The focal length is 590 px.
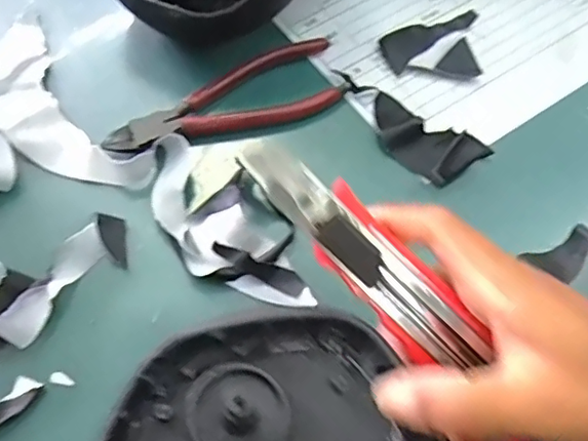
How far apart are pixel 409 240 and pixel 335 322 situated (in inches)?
1.81

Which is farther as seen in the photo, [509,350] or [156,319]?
[156,319]

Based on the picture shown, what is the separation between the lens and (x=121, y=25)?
40.3 centimetres

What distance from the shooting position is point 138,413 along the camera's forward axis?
9.39 inches

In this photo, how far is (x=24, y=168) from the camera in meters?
0.339

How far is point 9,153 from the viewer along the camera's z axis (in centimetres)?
33.3

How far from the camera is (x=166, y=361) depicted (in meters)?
0.245

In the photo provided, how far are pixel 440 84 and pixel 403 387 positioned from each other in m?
0.224

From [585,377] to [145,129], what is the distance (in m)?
0.259

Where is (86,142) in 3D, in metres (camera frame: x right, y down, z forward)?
(-0.124, -0.047, 0.345)

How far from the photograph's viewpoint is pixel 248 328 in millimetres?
244

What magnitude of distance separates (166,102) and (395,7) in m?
0.173

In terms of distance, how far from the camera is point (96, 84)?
38.3 centimetres

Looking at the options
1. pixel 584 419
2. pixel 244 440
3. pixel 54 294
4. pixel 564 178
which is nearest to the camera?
pixel 584 419

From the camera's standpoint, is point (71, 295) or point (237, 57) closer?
point (71, 295)

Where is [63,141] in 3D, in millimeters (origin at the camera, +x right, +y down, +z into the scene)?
(-139, -48, 345)

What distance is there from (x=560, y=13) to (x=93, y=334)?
375 millimetres

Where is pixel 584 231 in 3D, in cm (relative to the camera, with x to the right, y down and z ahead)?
(15.4, 0.6, 32.3)

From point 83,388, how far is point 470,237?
196mm

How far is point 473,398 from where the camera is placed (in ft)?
0.694

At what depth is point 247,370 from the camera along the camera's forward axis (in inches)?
9.50

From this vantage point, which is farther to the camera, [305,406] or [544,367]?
[305,406]

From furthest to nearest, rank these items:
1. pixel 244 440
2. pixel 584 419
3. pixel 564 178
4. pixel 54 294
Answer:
pixel 564 178, pixel 54 294, pixel 244 440, pixel 584 419
